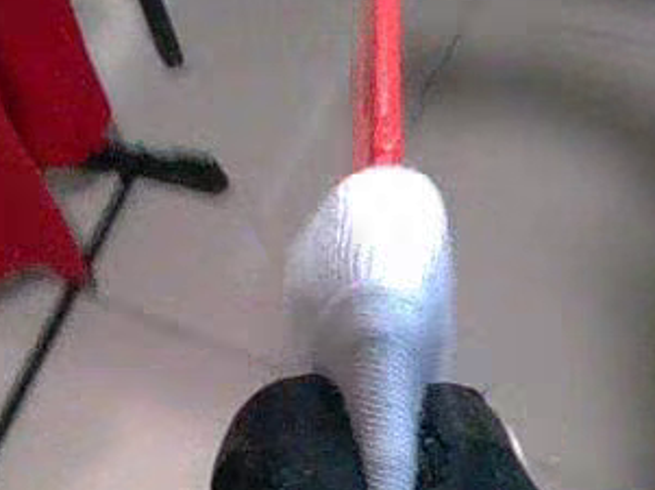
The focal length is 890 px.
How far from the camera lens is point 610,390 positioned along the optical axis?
0.89m

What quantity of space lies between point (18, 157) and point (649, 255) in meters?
0.65

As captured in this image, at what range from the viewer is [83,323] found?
104.7cm

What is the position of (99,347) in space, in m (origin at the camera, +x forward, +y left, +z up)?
(1.026, 0.269, -0.122)

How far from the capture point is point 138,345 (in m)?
1.01

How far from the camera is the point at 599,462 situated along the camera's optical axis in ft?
2.83

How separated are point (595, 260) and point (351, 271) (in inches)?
36.16

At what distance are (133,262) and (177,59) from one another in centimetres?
29.3

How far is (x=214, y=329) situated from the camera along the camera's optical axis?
100.2 centimetres

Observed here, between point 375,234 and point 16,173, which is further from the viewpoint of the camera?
point 16,173

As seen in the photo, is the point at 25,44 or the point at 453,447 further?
the point at 25,44

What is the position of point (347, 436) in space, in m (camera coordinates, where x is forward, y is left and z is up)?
(0.074, -0.002, -0.016)

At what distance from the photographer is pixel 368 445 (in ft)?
0.25

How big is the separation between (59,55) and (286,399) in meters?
0.91

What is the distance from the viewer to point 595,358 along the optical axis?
35.81 inches

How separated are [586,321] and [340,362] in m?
0.89

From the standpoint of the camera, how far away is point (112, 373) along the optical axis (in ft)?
3.29

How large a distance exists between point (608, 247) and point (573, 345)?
0.12m

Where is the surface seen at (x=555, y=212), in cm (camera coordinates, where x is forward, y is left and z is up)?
(99.5, -25.1, 3.3)

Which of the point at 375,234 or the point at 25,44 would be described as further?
the point at 25,44

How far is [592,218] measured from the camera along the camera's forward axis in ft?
3.23
